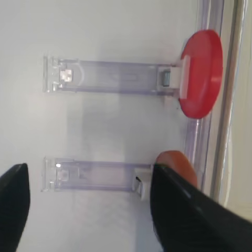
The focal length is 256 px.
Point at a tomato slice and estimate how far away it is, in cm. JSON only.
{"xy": [202, 73], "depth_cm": 22.6}
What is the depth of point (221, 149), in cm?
29.9
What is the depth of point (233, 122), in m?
0.298
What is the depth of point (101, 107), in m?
0.295
